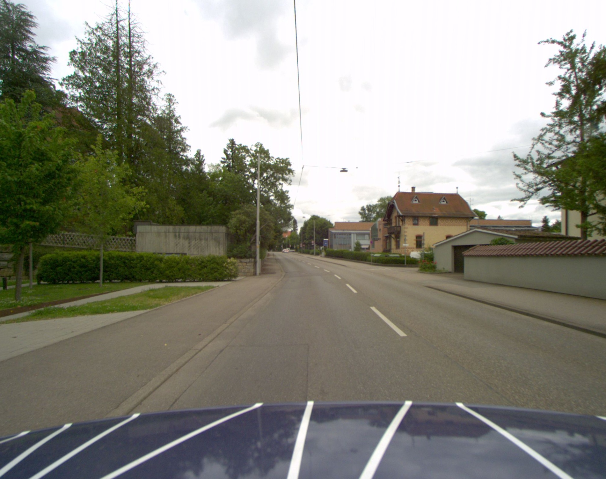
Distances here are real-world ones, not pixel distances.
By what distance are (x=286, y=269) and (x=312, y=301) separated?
1732 centimetres

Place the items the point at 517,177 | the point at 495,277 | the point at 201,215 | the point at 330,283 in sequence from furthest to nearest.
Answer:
the point at 201,215
the point at 517,177
the point at 330,283
the point at 495,277

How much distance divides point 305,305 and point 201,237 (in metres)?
12.8

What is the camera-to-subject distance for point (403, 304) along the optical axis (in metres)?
9.40

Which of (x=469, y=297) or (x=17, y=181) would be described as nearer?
(x=17, y=181)

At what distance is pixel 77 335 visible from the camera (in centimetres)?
595

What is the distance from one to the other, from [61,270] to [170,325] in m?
12.3

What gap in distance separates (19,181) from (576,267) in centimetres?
1648

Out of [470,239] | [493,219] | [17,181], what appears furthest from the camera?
[493,219]

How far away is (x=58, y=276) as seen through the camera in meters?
15.0

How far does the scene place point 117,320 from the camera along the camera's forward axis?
7.32 meters

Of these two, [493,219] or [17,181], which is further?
[493,219]

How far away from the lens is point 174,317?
7679 mm

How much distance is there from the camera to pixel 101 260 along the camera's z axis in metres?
15.5

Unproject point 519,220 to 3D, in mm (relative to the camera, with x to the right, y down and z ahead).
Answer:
(47309, -4070, 62167)

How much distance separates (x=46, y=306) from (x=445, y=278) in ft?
63.9

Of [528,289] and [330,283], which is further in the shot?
[330,283]

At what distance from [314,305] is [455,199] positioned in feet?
152

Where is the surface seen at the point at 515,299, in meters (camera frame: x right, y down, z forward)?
(7.44, 2.09, 9.78)

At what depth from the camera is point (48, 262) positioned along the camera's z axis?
49.6ft

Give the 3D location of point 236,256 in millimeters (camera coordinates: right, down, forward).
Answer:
(-4564, 1212, 20312)

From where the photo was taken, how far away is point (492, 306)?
8.67 metres

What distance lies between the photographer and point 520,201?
18.0 m
